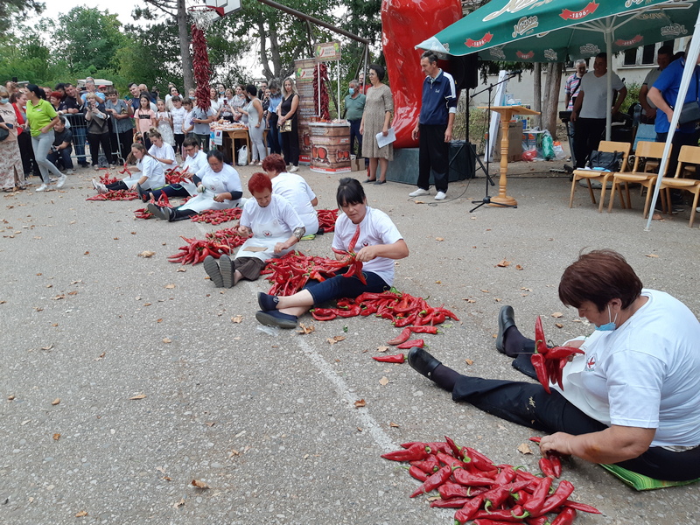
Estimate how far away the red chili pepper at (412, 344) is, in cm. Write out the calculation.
Edges: (397, 345), (424, 343)
Physical span ≈ 21.8 cm
Apparent span = √((424 - 397)² + (345 - 343)²) = 27 px
Focal length ≈ 520 px
Distance = focal length · physical span / apparent span = 520 · 21.8 / 27 = 419.9 cm
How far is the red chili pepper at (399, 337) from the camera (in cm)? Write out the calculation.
Edges: (388, 344), (409, 328)
Physical span ≈ 22.2 cm
Apparent span = √((409 - 388)² + (344 - 328)²) = 26 px
Distance = focal length · physical span / apparent span = 520 · 22.2 / 26 = 444.0 cm
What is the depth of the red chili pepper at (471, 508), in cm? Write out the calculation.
Edges: (455, 520), (484, 495)
Physical span ≈ 18.2 cm
Apparent span = √((484 - 455)² + (520 - 495)²) = 38 px
Distance = focal length · physical span / apparent span = 520 · 18.2 / 38 = 249.1 cm
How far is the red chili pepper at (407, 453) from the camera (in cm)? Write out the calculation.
Edges: (381, 456), (428, 451)
Physical span ≈ 26.7 cm
Apparent span = √((428 - 381)² + (456 - 451)²) = 47 px
Distance = focal length · physical span / apparent span = 520 · 26.7 / 47 = 295.4 cm
